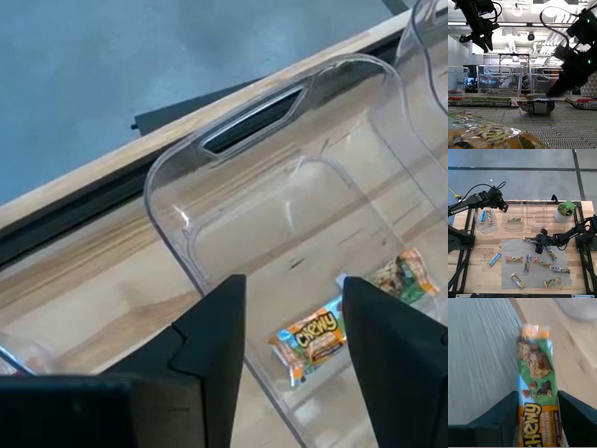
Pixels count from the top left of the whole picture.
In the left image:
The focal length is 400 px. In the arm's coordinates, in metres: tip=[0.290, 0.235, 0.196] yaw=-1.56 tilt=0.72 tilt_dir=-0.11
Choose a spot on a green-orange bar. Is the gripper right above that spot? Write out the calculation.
Green-orange bar: at (310, 339)
Where the gripper would land: (250, 349)
Offset right in the picture ≈ 0.038 m
Offset up in the picture ≈ 0.006 m
Picture right, in the arm's axes = (cos(yaw), sin(yaw)) = (cos(-1.56), sin(-1.56)) = (0.011, -1.000)
Picture up, in the arm's axes = (-sin(yaw), cos(yaw)) = (1.000, 0.011)
Move = offset right * picture right + offset up * picture up = 0.038 * (0.011, -1.000) + 0.006 * (1.000, 0.011) = (0.006, -0.038) m
Goal = tip + move = (0.290, 0.235) + (0.006, -0.038) = (0.296, 0.197) m
Distance to move = sqrt(0.006^2 + (-0.038)^2) = 0.038 m
Lined up (within 0.02 m)? 0.038 >= 0.02, so no
